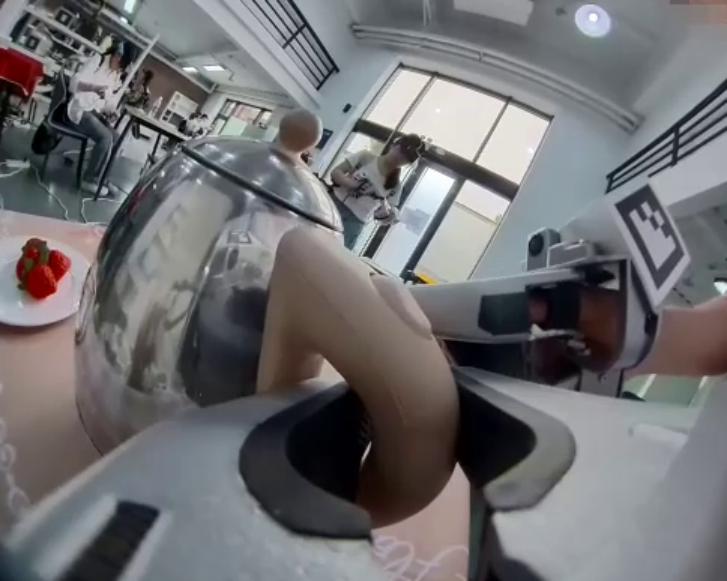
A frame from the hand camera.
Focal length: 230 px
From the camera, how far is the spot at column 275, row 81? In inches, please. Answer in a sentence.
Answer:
In this image, the depth of the spot at column 275, row 81 is roughly 122.1 in.
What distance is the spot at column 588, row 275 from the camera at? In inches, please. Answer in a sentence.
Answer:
The spot at column 588, row 275 appears at a camera distance of 3.6 in.
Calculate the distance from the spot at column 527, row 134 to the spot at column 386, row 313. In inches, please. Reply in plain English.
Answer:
Straight-line distance, the spot at column 527, row 134 to the spot at column 386, row 313: 182.5 in.
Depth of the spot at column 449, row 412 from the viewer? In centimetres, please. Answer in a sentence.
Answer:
In camera coordinates, the spot at column 449, row 412 has a depth of 8.0 cm.
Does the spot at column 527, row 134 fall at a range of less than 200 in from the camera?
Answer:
Yep
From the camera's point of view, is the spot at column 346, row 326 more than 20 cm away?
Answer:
Nope
